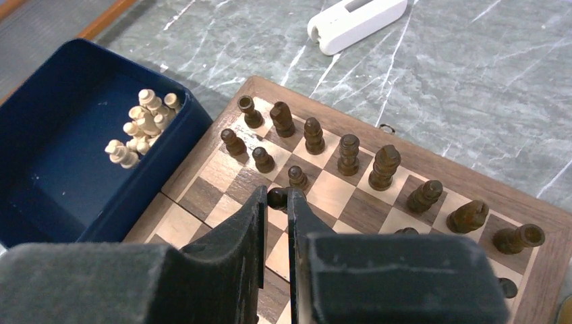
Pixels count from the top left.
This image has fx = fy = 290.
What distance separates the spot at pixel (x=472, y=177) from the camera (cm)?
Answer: Close to 22.1 cm.
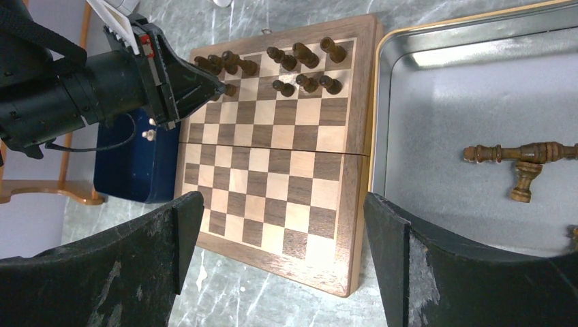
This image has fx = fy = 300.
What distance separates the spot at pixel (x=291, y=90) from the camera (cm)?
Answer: Close to 33.9 cm.
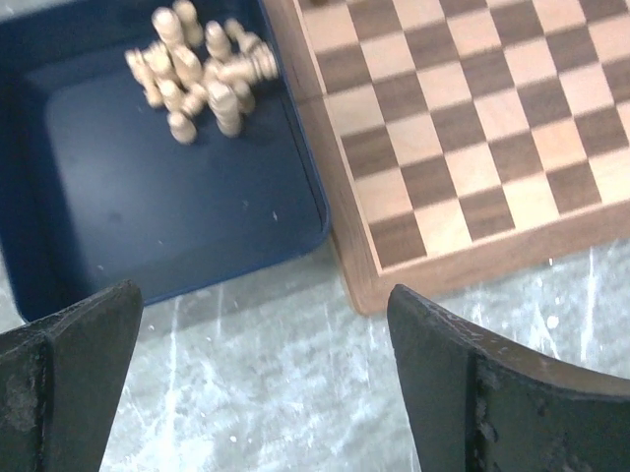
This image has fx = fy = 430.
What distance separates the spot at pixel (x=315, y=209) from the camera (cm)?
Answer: Close to 29.3 cm.
